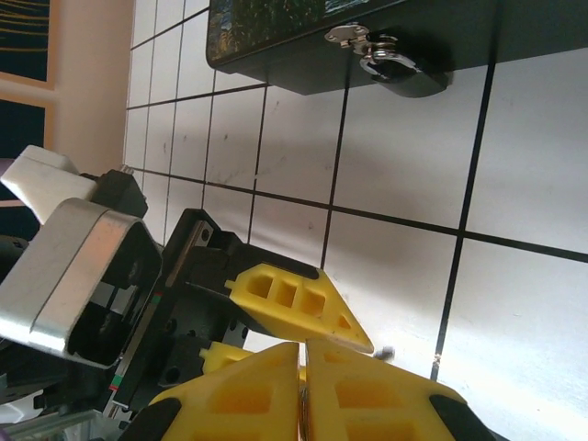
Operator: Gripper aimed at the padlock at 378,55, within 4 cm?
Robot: no
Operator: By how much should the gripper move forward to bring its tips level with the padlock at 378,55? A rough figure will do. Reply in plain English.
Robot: Still 13 cm.
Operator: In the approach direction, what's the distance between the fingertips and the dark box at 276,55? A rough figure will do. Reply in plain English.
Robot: Still 16 cm.
